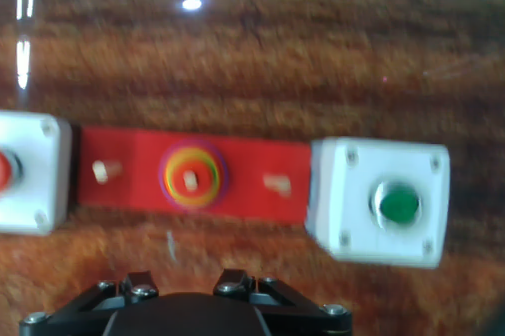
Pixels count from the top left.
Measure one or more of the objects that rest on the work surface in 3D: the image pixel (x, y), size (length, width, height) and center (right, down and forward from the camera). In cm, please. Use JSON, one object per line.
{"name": "white box with green button", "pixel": [371, 201], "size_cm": [7.8, 7.5, 8.6], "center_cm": [8.0, 2.1, 33.0]}

